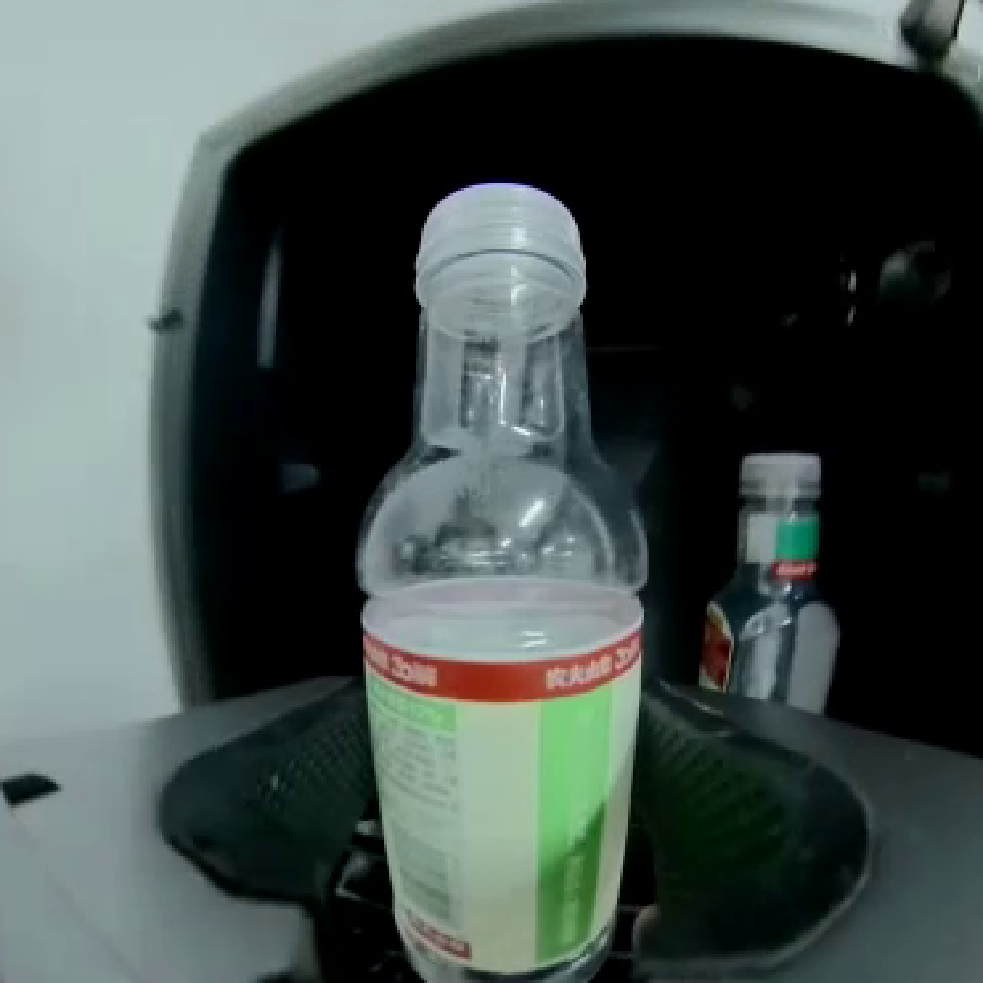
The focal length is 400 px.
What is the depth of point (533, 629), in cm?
6.1
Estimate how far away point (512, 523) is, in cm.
6.5
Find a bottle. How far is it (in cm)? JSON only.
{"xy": [502, 547], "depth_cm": 6.4}
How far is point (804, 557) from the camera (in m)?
0.17
